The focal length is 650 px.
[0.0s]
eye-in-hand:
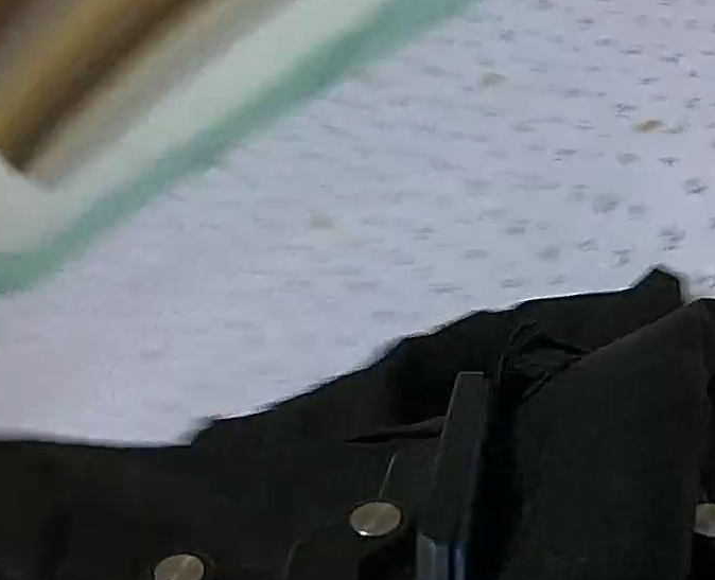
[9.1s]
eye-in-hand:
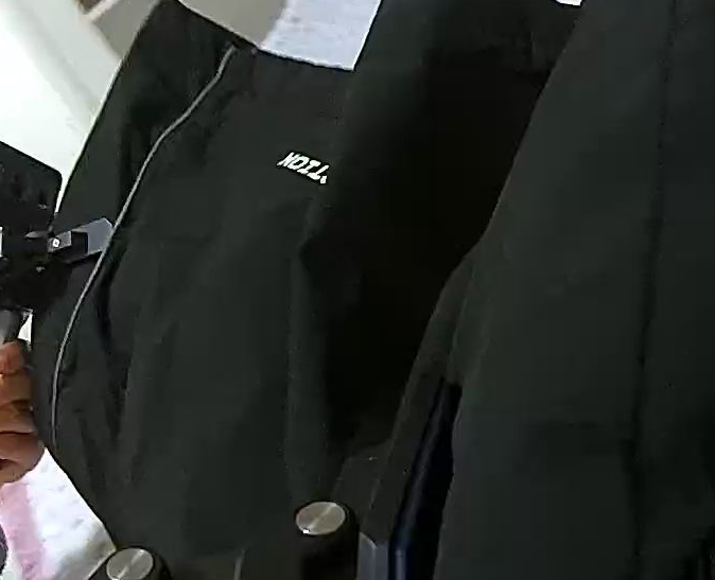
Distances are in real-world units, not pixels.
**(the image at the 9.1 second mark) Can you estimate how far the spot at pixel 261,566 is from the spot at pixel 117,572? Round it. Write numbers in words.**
two centimetres

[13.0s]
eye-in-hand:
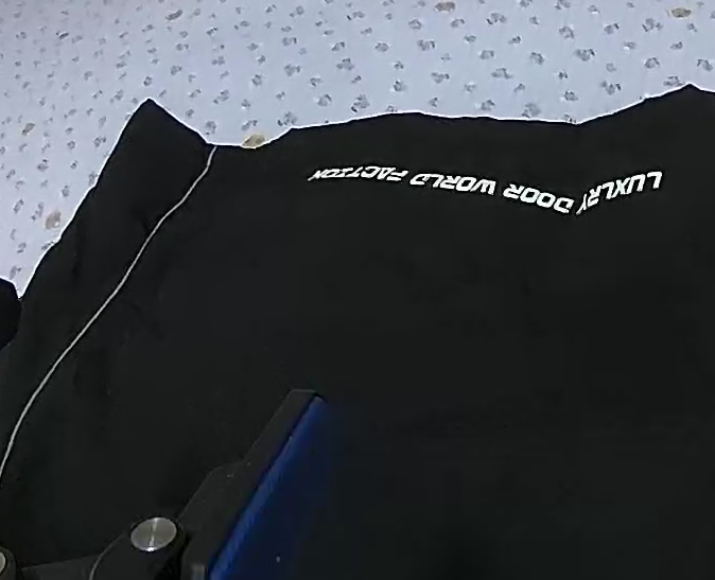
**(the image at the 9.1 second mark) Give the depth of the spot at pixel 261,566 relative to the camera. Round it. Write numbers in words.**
eight centimetres

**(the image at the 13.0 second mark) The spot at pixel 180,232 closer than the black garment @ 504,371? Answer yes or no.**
no

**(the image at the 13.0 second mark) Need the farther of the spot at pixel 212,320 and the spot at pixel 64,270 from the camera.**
the spot at pixel 64,270

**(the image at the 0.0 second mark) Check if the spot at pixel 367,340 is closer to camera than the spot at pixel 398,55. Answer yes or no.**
yes

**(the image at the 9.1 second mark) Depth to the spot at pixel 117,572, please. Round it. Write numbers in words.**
eight centimetres

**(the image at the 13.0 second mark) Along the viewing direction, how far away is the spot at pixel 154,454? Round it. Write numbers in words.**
twenty-five centimetres

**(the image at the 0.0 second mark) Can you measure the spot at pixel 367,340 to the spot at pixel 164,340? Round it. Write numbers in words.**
twenty-nine centimetres

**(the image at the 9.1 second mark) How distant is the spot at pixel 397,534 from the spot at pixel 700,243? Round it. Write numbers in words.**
five centimetres

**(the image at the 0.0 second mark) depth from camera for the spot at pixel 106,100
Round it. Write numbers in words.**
ninety-three centimetres

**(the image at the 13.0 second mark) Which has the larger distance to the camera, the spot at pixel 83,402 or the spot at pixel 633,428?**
the spot at pixel 83,402

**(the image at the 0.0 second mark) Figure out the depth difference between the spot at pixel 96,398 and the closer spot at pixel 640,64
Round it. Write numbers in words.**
twenty-seven centimetres

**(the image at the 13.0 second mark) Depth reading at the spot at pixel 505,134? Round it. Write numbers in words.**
thirty-one centimetres

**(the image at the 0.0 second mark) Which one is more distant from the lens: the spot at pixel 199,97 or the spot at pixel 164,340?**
the spot at pixel 199,97

